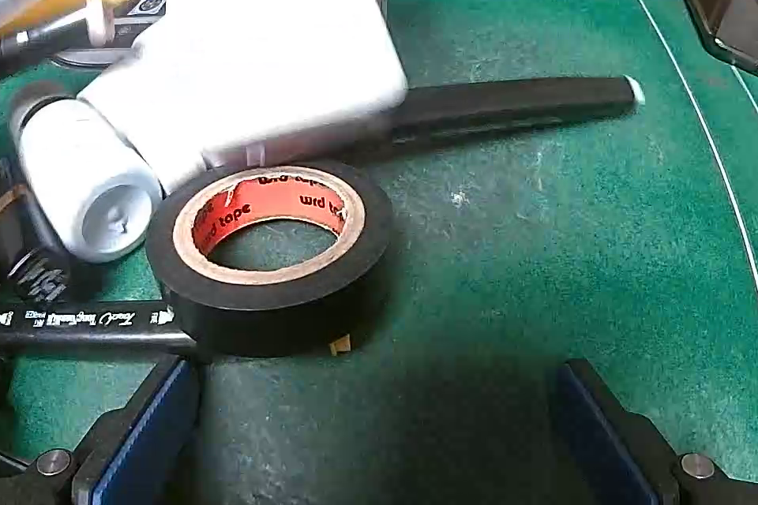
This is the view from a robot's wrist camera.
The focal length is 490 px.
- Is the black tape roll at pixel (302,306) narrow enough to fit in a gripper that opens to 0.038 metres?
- No
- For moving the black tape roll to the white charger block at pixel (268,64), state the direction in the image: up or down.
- Up
